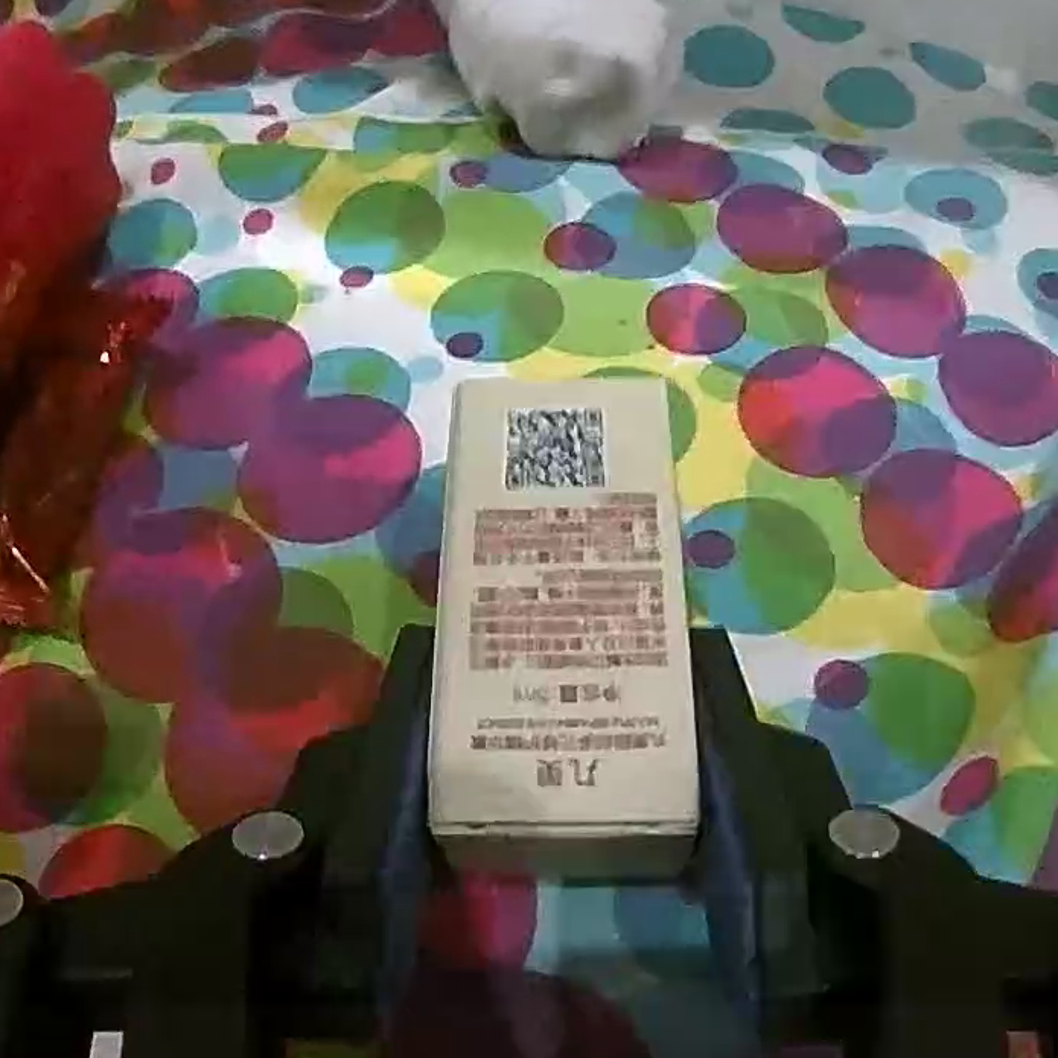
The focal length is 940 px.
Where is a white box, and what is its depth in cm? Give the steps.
Location: (564, 605)
Edge pixels: (436, 625), (688, 625)
Apparent span = 688 - 436 = 252 px
Actual span ≈ 2.8 cm
Distance from the camera = focal length · actual span / apparent span = 940 · 2.8 / 252 = 10.4 cm
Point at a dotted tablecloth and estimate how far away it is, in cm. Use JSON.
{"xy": [868, 452], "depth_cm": 15.5}
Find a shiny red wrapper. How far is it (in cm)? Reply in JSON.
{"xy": [31, 498], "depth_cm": 13.1}
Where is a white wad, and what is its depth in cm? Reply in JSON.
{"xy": [559, 60], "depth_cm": 18.2}
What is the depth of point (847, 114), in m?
0.22
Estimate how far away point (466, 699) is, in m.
0.10
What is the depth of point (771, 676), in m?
0.13
